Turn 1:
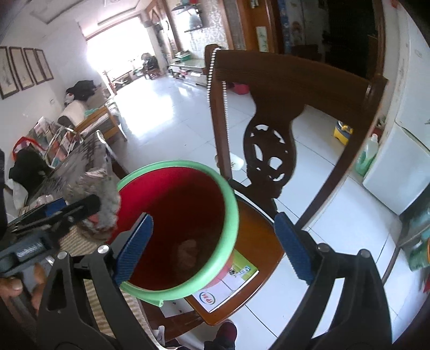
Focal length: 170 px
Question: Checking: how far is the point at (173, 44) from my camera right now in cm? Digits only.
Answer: 306.1

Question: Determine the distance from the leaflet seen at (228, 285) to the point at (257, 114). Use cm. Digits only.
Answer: 42.4

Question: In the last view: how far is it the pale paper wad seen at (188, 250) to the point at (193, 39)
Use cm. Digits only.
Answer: 349.1

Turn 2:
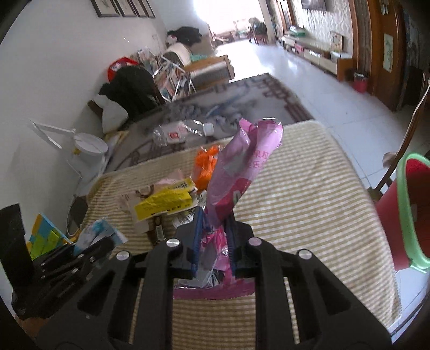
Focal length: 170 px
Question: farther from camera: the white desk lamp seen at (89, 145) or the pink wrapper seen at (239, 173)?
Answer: white desk lamp

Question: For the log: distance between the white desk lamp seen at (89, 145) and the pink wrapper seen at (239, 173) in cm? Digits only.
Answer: 65.1

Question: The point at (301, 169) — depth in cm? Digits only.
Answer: 28.5

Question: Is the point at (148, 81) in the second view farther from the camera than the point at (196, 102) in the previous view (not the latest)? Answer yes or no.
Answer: No

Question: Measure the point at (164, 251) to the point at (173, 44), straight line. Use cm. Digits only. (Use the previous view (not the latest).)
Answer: 426.2

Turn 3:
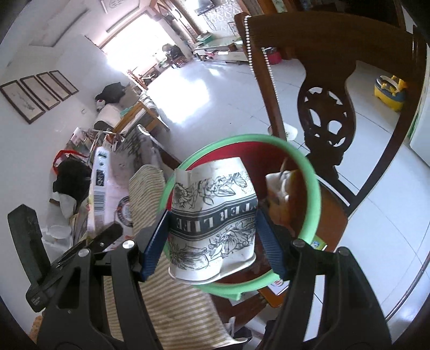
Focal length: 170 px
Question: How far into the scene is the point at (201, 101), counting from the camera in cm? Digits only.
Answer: 215.9

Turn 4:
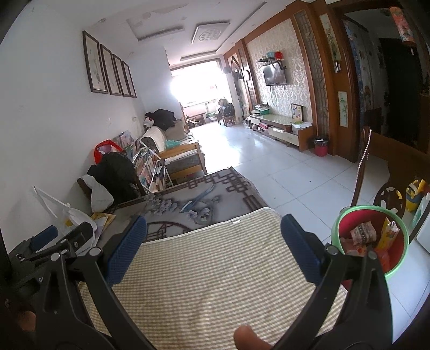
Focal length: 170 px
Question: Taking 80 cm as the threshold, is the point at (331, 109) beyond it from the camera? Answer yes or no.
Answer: Yes

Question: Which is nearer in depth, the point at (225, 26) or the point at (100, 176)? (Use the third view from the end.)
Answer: point at (100, 176)

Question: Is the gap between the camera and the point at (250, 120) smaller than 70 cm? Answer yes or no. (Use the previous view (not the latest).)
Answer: No

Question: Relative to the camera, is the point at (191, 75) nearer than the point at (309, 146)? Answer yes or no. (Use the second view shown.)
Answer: No

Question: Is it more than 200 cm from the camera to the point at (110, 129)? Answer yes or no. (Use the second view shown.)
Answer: No

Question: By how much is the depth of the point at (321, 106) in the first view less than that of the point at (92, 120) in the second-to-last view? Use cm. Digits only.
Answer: 189.0

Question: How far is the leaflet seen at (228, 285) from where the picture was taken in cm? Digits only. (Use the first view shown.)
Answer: 33.8

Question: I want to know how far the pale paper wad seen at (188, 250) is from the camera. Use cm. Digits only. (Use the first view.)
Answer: 31.9

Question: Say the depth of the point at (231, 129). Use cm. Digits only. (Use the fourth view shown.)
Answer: 460.9

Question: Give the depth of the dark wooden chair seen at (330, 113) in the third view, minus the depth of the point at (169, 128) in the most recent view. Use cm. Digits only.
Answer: -305.5

